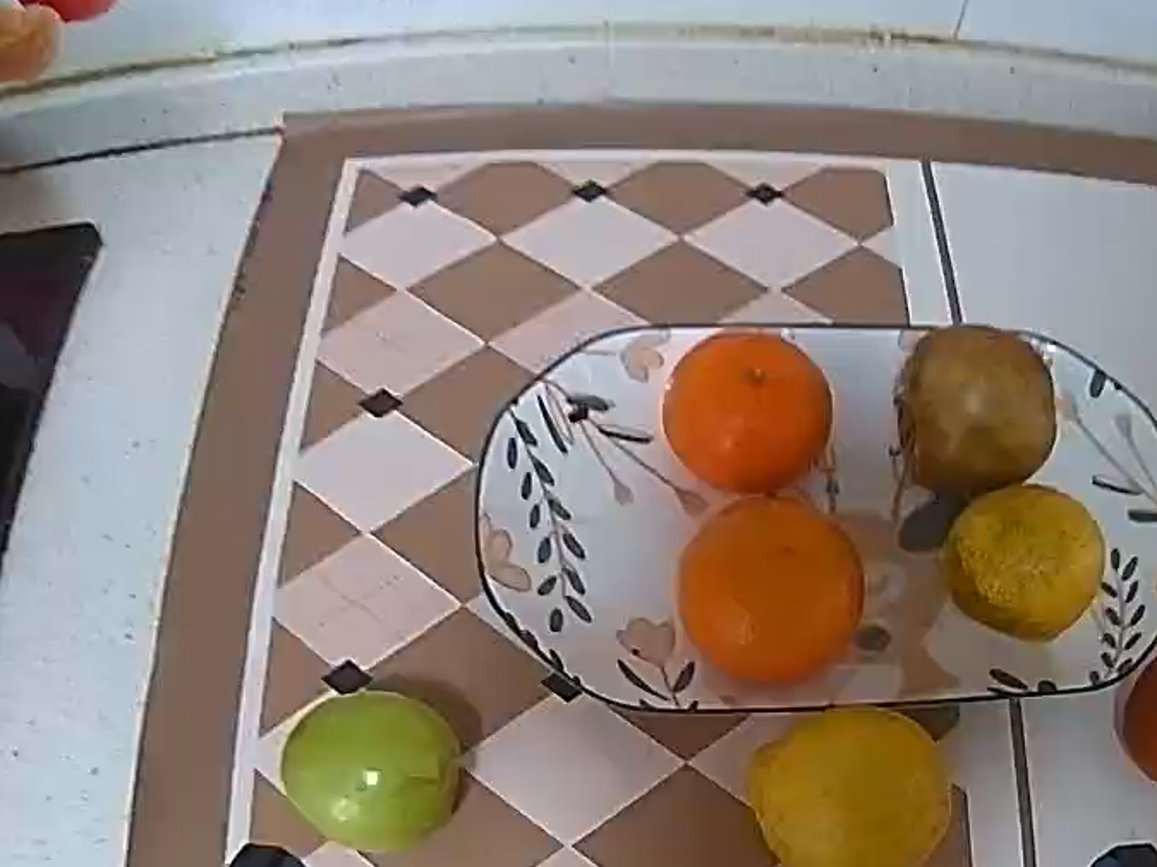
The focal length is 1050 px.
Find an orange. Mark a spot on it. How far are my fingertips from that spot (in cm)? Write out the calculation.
Where the fingertips would meet: at (691, 833), depth ~ 13.1 cm
Orange: at (766, 575), depth ~ 34.0 cm
Forward = object depth - fingertip depth = 34.0 - 13.1 = 20.9 cm
Right of the fingertips ~ 2.4 cm
Down from the fingertips ~ -2.9 cm
Straight-line distance = sqrt(forward**2 + right**2 + down**2) = sqrt(20.9**2 + 2.4**2 + (-2.9)**2) = 21.2 cm
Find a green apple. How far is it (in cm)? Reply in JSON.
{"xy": [375, 769], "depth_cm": 32.3}
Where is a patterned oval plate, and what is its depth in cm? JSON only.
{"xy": [584, 505], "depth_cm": 40.1}
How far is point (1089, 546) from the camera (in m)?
0.349
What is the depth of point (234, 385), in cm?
42.8
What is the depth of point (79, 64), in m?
0.446
